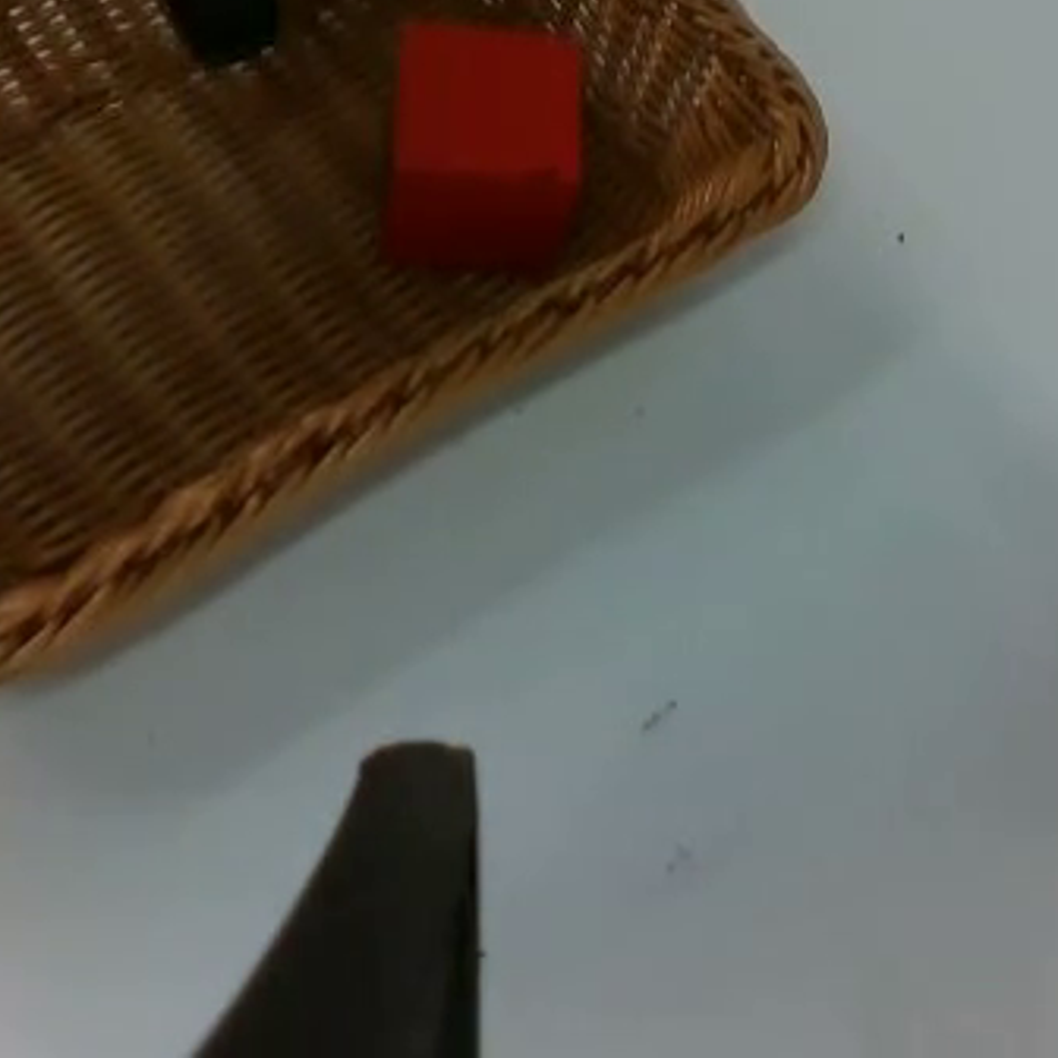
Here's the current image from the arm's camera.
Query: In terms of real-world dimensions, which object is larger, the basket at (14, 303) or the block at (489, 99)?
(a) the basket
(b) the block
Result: a
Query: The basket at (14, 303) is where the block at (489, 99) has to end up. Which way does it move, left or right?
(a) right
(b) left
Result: b
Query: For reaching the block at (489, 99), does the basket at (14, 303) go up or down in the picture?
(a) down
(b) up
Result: b
